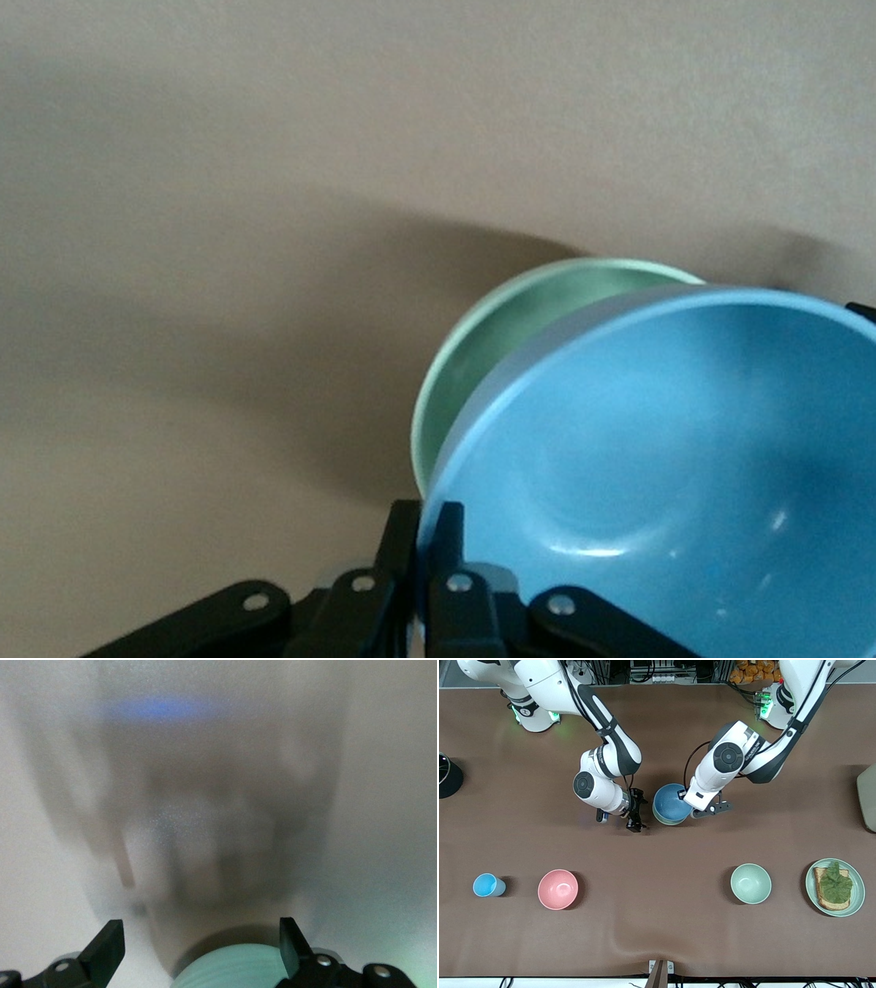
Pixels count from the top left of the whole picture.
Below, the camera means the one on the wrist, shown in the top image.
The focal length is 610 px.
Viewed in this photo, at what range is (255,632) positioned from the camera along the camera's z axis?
0.349 ft

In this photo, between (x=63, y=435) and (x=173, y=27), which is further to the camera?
(x=63, y=435)

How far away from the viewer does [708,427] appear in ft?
0.60

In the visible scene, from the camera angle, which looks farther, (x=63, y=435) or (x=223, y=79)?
(x=63, y=435)

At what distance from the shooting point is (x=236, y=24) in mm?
218

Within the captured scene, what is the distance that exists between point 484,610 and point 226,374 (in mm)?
183

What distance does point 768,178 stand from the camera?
0.798 ft

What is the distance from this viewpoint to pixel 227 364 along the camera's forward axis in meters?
0.26

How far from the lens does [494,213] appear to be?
244 mm

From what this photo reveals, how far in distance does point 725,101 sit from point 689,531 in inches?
6.37

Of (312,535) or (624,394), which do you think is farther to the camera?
(312,535)

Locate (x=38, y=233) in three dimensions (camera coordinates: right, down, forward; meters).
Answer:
(-0.152, -0.037, 0.239)

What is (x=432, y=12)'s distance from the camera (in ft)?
0.72

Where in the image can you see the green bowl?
(484,356)

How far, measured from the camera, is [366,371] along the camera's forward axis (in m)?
0.26

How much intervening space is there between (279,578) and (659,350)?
0.723ft

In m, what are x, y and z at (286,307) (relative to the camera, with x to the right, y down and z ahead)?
(-0.061, -0.009, 0.253)

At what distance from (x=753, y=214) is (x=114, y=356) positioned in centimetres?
27.1
